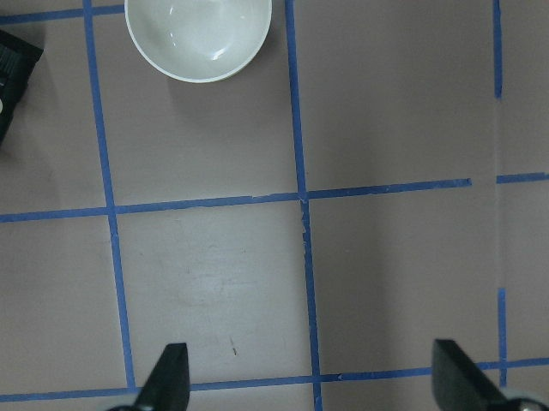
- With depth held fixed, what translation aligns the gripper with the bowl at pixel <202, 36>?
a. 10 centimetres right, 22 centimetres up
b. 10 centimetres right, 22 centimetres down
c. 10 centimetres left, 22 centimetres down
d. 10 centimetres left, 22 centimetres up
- d. 10 centimetres left, 22 centimetres up
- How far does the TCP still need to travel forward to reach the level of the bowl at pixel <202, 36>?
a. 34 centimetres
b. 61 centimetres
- a. 34 centimetres
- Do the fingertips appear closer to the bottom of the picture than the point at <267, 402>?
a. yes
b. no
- b. no
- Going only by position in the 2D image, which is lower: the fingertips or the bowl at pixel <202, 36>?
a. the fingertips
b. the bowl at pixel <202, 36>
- a. the fingertips
